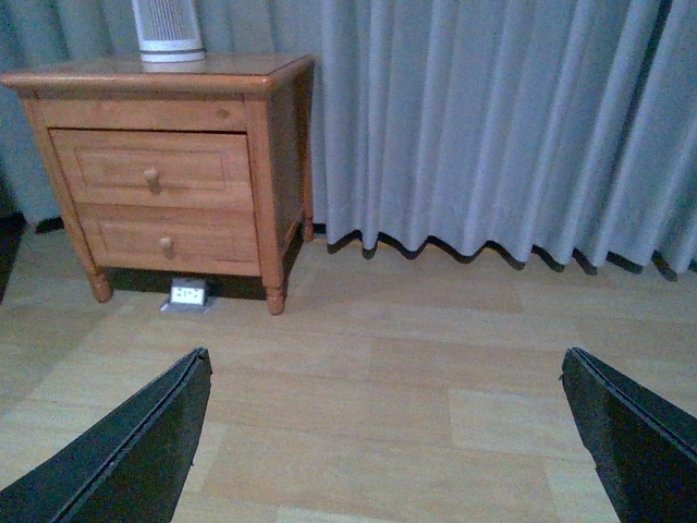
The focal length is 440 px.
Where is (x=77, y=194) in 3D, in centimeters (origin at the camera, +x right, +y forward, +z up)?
(-53.3, 84.6, 14.2)

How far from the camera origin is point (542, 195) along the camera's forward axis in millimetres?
1042

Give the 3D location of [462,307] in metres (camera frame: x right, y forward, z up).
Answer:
(0.265, 1.012, -0.096)

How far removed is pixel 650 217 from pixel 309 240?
0.873m

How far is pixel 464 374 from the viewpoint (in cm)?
83.4

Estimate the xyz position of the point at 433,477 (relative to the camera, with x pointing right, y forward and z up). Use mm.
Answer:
(129, 654, -320)

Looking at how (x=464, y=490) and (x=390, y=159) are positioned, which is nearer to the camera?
(x=464, y=490)

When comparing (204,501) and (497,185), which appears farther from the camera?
(497,185)

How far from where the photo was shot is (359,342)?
91.0 centimetres

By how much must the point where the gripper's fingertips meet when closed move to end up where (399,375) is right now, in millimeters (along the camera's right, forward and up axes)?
(88, 730, -186)

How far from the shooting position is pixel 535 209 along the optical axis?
3.444ft

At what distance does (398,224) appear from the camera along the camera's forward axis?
3.832 ft

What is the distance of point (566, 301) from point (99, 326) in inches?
41.81

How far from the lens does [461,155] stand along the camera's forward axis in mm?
1058

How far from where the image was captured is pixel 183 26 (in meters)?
0.846

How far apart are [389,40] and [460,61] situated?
0.163m

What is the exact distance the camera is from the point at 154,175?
0.809m

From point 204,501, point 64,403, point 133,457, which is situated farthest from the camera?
point 64,403

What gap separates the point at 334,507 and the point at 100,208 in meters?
0.702

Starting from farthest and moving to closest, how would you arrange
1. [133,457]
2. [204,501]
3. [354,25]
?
[354,25] → [204,501] → [133,457]

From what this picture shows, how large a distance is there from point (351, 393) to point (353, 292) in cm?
31.7

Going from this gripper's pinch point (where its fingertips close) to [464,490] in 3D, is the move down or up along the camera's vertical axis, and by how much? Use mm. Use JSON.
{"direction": "down", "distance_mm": 308}

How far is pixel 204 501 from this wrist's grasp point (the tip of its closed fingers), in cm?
64.2

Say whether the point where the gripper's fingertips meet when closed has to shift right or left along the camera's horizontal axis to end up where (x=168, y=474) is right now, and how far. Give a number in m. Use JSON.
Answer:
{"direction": "left", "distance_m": 0.043}

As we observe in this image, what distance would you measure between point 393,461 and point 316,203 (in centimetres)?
72.4

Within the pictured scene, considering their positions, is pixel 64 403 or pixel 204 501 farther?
pixel 64 403

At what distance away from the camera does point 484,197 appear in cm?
109.3
